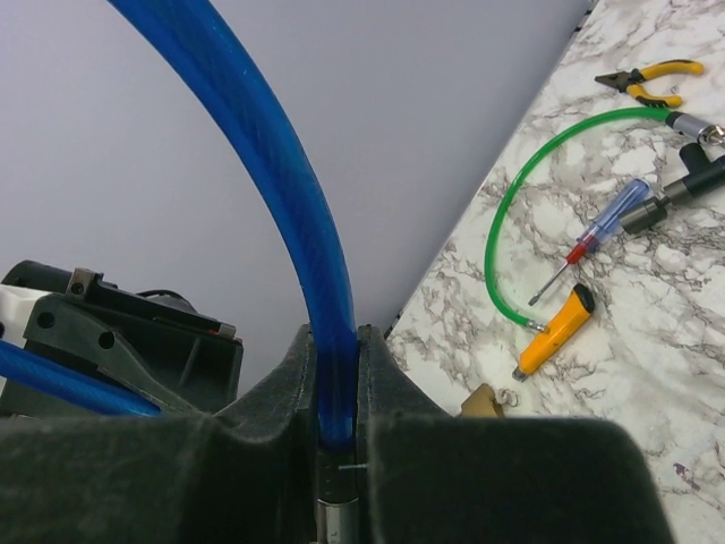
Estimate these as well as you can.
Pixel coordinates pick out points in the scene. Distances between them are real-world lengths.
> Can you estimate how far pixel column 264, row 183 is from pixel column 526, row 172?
0.687 metres or so.
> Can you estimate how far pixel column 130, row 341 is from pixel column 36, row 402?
0.048 metres or so.
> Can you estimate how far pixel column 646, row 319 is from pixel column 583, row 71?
0.427 metres or so.
